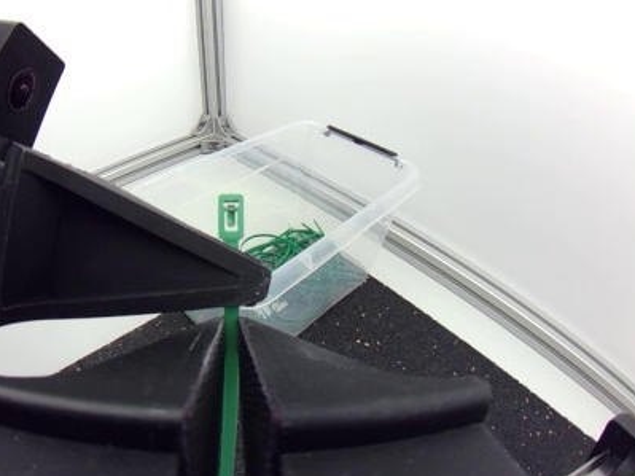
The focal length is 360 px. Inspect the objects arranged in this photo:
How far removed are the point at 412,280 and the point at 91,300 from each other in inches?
19.92

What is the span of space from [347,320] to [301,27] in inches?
18.68

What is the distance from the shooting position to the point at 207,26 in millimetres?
629

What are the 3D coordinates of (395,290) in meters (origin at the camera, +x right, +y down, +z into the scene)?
(0.117, 0.076, 0.523)

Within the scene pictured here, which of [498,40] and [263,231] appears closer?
[498,40]

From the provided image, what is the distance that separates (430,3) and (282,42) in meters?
0.295

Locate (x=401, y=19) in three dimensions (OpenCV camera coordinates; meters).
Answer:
(0.135, -0.300, 0.436)

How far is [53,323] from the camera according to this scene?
38.5cm

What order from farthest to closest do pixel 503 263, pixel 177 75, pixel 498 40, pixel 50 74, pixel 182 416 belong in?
pixel 177 75 → pixel 503 263 → pixel 498 40 → pixel 50 74 → pixel 182 416

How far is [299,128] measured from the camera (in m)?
0.476

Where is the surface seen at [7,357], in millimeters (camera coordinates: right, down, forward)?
(-394, 166, 325)

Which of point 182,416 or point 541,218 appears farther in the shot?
point 541,218

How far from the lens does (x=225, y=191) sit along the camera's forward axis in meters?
0.419

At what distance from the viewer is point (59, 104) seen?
50.3cm

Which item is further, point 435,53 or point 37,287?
point 435,53

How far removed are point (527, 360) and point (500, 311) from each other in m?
0.088

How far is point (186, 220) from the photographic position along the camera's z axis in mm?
390

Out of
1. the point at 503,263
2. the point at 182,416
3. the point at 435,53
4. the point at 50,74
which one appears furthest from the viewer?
the point at 503,263

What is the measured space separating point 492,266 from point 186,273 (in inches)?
20.81

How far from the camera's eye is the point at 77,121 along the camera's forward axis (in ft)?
1.794

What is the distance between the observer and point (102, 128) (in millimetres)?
598

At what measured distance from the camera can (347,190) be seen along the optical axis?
1.625 ft

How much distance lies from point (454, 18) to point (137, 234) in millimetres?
473
